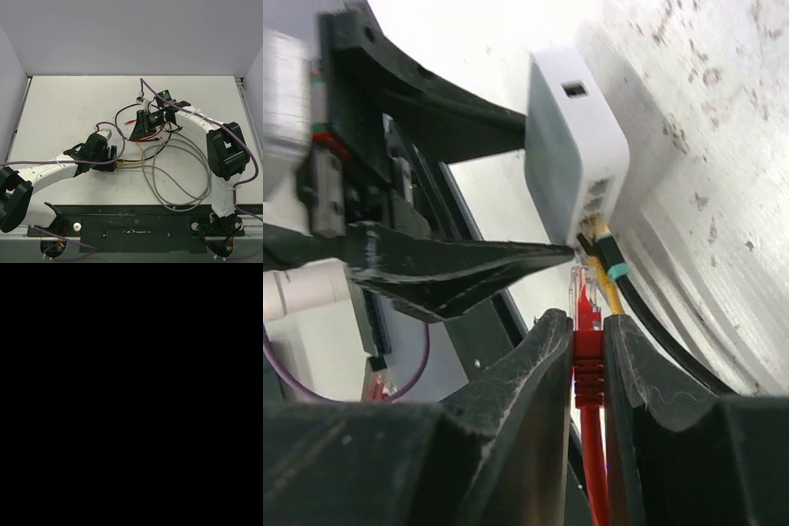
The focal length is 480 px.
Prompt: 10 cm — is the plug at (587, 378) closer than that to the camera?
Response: No

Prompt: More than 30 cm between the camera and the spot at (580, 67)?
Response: No

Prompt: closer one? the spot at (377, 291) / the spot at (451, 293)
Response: The spot at (377, 291)

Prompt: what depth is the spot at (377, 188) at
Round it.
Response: ~24 cm

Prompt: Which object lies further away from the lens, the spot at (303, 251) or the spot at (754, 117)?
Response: The spot at (303, 251)

